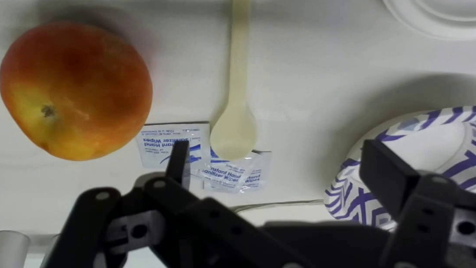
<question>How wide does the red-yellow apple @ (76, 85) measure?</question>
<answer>Probably around 71 millimetres.</answer>
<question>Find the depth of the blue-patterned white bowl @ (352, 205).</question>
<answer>It's 288 millimetres away.</answer>
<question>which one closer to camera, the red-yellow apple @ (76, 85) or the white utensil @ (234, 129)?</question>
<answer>Going with the red-yellow apple.</answer>
